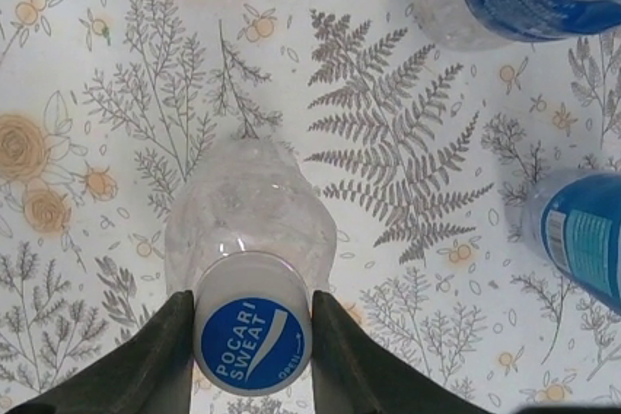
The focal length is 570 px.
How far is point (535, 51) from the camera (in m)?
0.319
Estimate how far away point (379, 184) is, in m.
0.340
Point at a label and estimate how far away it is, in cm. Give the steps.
Position in the image: (251, 340)
Opposite edges: (204, 363), (300, 325)
Apparent span = √((300 - 204)² + (363 - 325)²) = 103 px
Physical span ≈ 2.5 cm
Distance from the camera = focal length × physical span / apparent span = 570 × 2.5 / 103 = 13.8 cm
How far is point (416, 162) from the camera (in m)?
0.336
